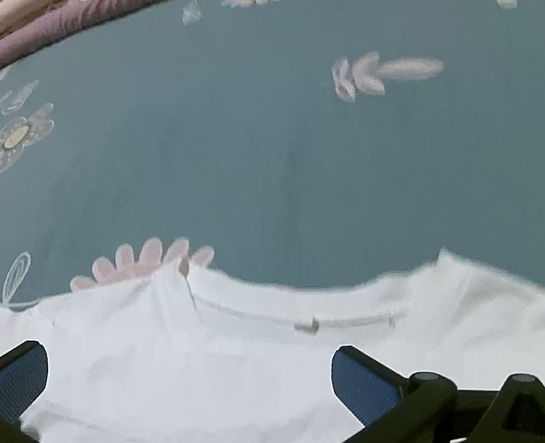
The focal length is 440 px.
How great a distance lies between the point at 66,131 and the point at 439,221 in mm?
499

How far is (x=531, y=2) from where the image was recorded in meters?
0.434

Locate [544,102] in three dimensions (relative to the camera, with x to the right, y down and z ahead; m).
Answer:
(0.236, -0.102, 0.320)

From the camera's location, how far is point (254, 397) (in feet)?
0.767

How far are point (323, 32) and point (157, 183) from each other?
0.282 meters

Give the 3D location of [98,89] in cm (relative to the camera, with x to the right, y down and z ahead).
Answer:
(-25.8, -20.7, 62.5)

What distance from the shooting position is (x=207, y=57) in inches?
22.10

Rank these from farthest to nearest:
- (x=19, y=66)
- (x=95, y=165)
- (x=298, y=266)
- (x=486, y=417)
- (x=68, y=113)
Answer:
(x=19, y=66)
(x=68, y=113)
(x=95, y=165)
(x=298, y=266)
(x=486, y=417)

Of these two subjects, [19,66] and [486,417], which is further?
[19,66]

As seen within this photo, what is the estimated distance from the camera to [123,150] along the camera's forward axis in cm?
46.7

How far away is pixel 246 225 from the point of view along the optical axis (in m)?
0.330

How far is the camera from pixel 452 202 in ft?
0.939

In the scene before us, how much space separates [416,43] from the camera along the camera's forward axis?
43.4 cm

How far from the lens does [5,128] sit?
67.7cm

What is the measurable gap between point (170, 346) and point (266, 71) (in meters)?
0.328

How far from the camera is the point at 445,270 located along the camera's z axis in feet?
0.821

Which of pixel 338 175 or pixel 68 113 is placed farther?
pixel 68 113

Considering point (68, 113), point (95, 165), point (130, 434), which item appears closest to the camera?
point (130, 434)

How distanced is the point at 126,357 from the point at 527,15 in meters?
0.537

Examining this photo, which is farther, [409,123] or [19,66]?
[19,66]

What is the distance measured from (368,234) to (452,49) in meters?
0.250

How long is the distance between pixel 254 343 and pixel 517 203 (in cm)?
19.6

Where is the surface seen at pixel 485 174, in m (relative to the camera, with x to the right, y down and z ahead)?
(0.154, -0.035, 0.293)
